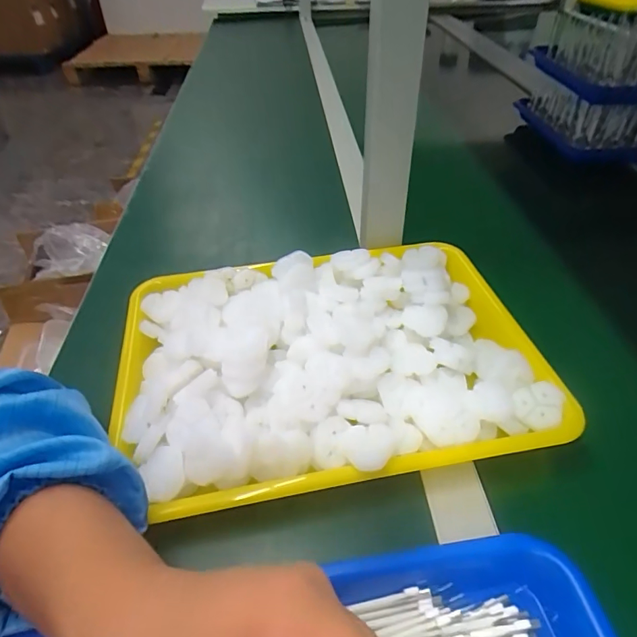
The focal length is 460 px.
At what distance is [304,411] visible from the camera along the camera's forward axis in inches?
13.06

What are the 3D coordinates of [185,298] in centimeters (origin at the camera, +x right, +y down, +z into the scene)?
(-12.2, -1.8, 42.8)

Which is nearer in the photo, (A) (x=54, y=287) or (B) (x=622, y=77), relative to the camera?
(B) (x=622, y=77)

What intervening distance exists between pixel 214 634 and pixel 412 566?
0.435ft

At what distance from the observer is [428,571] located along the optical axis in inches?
10.26

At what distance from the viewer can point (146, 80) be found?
238.7cm

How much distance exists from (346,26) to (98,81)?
1557mm

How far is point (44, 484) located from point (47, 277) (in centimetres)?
75.5

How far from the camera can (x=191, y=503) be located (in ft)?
0.947

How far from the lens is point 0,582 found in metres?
0.229

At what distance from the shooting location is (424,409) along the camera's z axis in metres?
0.331

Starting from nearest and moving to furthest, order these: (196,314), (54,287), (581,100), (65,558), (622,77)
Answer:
(65,558)
(196,314)
(622,77)
(581,100)
(54,287)

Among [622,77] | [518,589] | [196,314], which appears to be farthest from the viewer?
[622,77]

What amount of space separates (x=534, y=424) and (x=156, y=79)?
252.0 cm

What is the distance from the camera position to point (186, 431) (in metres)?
0.316

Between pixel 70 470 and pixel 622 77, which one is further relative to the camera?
pixel 622 77

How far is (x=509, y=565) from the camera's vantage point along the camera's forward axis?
263 millimetres

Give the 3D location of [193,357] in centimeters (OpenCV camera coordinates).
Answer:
(-9.9, 3.1, 36.8)

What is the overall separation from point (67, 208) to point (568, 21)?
1.938 metres

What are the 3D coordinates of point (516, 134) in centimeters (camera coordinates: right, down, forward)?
(37.6, -34.9, 88.1)

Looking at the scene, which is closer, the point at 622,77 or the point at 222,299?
the point at 222,299

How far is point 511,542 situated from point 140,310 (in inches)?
13.30

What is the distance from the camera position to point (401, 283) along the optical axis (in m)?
0.415
